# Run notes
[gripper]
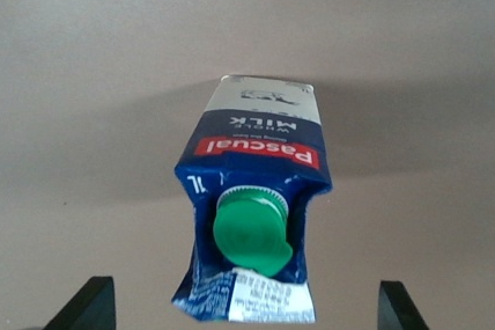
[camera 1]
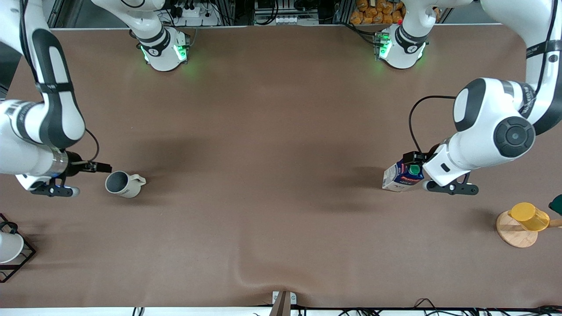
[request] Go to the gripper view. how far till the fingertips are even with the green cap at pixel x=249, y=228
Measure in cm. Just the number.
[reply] 1.7
